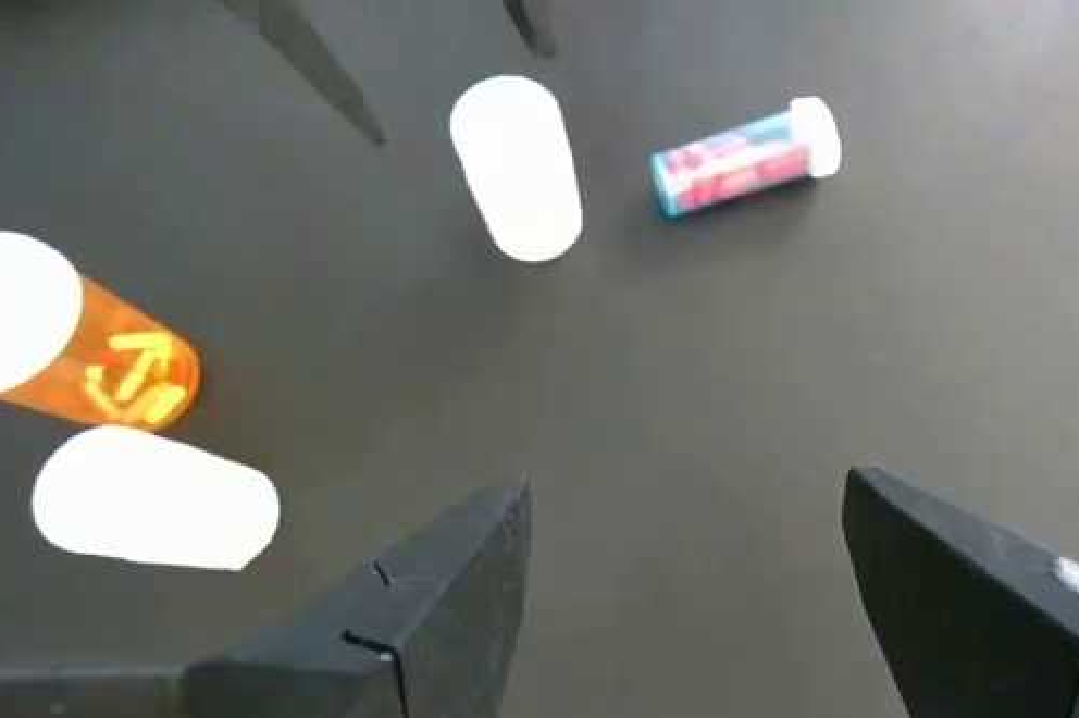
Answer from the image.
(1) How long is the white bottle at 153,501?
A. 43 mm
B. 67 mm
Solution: B
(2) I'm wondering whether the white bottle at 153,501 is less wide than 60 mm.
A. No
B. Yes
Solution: B
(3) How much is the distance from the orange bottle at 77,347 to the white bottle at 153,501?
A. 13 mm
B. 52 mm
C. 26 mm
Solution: B
